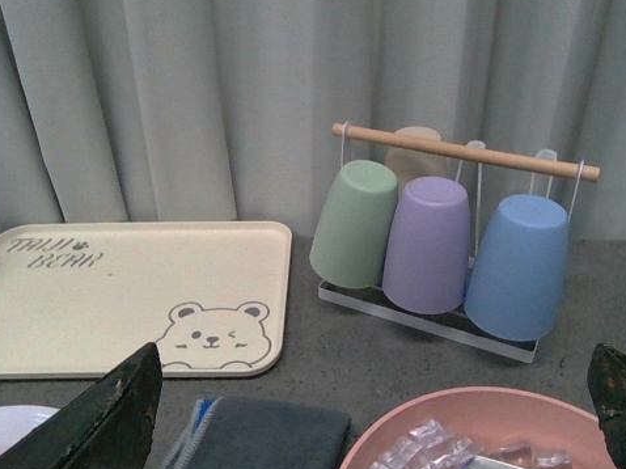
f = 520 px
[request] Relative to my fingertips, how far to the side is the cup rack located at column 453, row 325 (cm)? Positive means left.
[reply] -12.0
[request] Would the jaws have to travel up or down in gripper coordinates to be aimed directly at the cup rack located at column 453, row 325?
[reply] down
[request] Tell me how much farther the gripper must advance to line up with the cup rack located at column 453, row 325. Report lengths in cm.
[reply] 32.2
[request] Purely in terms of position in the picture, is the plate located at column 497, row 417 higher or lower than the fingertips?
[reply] Lower
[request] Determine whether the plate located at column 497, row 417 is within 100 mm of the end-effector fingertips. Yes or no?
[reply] No
